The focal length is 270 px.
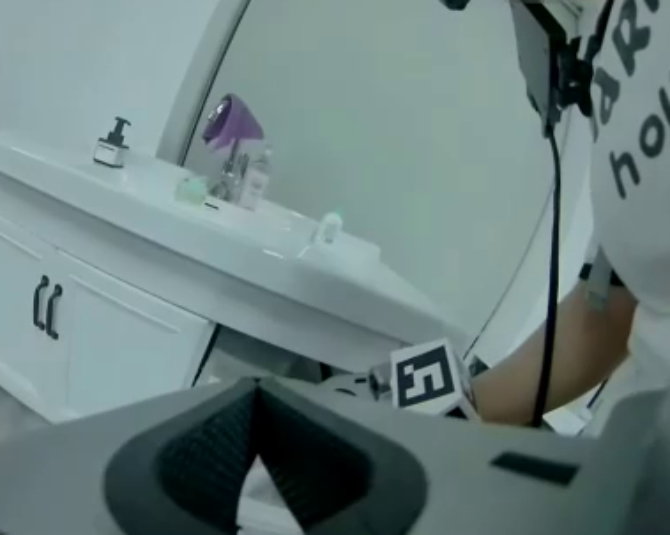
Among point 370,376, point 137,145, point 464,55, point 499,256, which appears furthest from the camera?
point 499,256

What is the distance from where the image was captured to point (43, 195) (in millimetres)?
252

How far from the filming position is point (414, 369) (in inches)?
9.89

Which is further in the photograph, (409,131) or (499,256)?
(499,256)

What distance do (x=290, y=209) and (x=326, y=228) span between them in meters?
0.293

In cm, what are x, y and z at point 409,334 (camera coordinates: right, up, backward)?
(10.8, -9.6, -39.1)

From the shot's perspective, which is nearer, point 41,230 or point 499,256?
point 41,230

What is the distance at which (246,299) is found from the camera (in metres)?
0.367

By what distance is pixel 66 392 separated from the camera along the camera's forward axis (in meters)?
0.362

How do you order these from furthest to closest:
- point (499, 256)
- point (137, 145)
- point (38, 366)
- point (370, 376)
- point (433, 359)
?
point (499, 256), point (137, 145), point (38, 366), point (370, 376), point (433, 359)

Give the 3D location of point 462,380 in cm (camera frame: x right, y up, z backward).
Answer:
(11.5, -9.9, -23.1)

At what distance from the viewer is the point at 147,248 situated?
31.7 centimetres

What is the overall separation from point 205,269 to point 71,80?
997mm

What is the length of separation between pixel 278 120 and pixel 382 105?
0.400 metres

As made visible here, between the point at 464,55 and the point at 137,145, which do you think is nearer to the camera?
the point at 137,145

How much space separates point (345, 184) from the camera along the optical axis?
3.240 ft

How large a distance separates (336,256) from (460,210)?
26.94 inches

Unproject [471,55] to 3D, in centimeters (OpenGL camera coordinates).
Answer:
(63.3, 86.0, -93.6)

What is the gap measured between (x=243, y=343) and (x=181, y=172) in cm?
57.0

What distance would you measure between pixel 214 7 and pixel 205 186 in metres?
0.618

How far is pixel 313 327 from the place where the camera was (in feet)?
1.305

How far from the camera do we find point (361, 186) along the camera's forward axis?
1.001 m

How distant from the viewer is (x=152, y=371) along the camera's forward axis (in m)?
0.380
